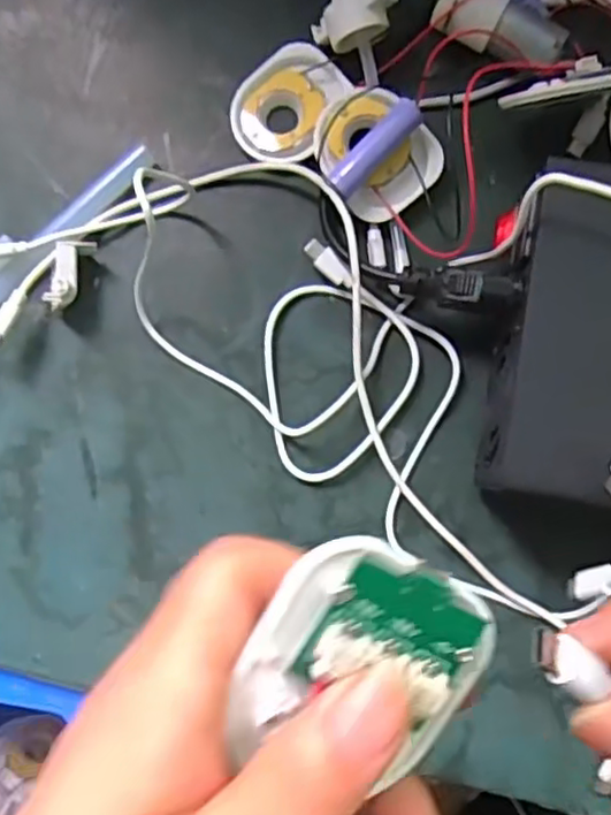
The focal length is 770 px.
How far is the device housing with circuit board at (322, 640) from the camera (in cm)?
16.1
